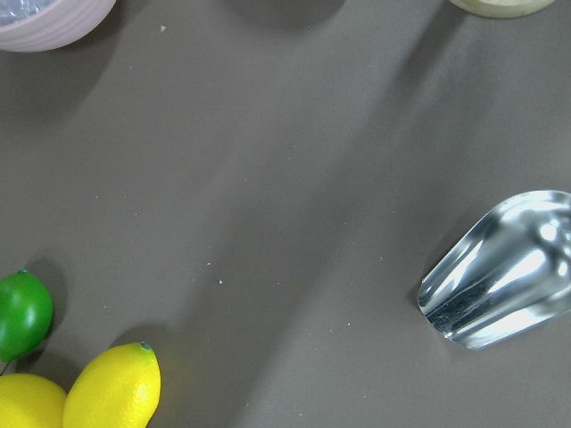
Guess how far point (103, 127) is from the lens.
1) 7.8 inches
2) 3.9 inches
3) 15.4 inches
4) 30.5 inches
3

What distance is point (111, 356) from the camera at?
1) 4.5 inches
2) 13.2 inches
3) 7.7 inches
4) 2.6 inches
2

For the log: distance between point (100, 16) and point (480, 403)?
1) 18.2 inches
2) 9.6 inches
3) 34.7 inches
1

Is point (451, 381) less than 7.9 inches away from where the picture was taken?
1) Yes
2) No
2

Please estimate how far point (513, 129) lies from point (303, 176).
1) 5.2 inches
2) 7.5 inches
2

